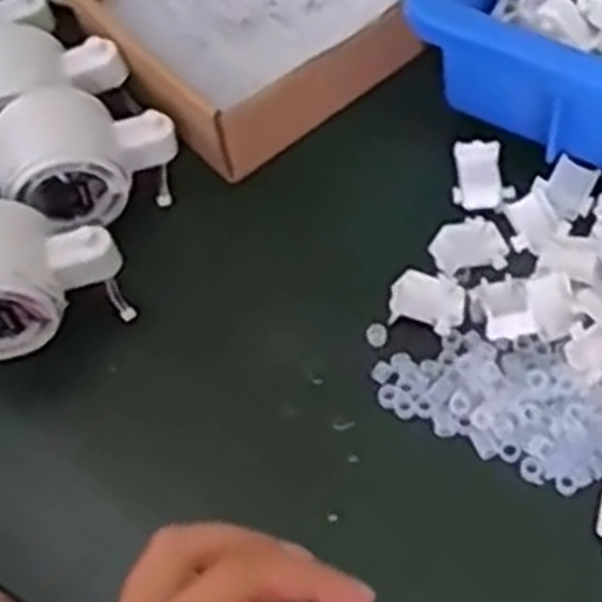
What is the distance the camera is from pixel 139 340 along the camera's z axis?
1.601 ft

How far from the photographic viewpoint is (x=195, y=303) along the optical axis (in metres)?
0.497

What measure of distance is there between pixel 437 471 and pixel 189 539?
122 mm

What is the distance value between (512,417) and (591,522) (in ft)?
0.174

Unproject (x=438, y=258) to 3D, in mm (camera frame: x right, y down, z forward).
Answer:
(65, -20, 486)

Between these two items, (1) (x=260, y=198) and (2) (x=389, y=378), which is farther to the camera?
(1) (x=260, y=198)

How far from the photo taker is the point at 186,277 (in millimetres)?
505

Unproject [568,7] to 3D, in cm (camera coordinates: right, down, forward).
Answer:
(12.7, -13.9, 47.8)

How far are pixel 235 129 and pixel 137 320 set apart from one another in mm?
103

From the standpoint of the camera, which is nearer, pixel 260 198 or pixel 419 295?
pixel 419 295

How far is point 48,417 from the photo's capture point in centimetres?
47.6

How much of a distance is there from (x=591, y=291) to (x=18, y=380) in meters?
0.261

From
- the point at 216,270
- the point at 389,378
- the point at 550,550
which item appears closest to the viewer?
the point at 550,550

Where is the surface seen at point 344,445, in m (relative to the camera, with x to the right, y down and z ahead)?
(0.019, 0.062, 0.447)

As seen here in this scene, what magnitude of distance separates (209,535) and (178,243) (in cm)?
18.9

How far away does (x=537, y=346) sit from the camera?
0.457m

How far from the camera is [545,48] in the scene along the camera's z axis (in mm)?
449

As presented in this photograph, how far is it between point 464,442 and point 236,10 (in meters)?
0.276

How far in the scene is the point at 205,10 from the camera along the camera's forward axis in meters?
0.569

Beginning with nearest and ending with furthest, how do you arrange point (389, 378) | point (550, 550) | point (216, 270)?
point (550, 550) → point (389, 378) → point (216, 270)

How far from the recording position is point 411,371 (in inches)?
18.07

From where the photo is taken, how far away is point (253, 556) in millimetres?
360

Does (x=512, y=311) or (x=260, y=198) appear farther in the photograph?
(x=260, y=198)
